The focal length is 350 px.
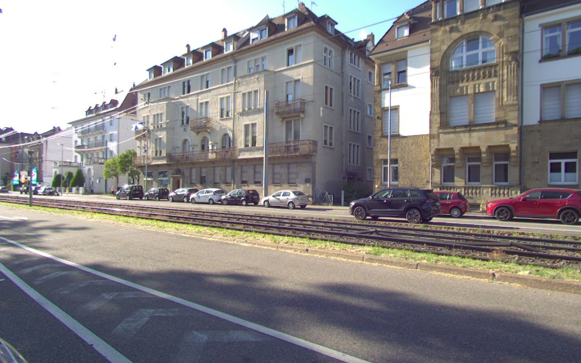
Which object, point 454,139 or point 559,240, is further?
point 454,139

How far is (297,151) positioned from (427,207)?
17.9m

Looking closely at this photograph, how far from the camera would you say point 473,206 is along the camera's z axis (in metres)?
22.8

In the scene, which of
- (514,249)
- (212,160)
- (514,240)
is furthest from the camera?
(212,160)

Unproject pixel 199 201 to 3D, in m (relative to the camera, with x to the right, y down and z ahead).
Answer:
(-8.70, 1.86, 33.91)

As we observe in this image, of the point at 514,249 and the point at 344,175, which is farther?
the point at 344,175

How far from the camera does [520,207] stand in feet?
57.7

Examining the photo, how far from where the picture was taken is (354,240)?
10.8 meters

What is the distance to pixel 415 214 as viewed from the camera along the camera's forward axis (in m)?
15.4

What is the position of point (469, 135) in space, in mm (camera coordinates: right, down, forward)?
(11397, -2859, 22371)

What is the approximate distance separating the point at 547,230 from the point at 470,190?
996 cm

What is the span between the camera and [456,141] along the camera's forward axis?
22.9 m

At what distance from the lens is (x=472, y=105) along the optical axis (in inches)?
885

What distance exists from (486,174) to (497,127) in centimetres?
299

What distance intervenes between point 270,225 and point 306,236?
431cm

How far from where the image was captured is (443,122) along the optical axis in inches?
925

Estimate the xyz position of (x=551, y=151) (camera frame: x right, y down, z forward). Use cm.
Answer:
(1537, -171, 2068)

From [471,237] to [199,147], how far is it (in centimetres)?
3558

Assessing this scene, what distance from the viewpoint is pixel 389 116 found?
77.0ft

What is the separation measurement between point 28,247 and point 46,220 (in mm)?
7931

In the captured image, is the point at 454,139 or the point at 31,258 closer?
the point at 31,258

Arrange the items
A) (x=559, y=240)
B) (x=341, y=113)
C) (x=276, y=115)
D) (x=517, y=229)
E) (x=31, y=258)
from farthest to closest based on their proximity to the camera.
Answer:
1. (x=341, y=113)
2. (x=276, y=115)
3. (x=517, y=229)
4. (x=559, y=240)
5. (x=31, y=258)

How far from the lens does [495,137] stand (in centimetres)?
2144
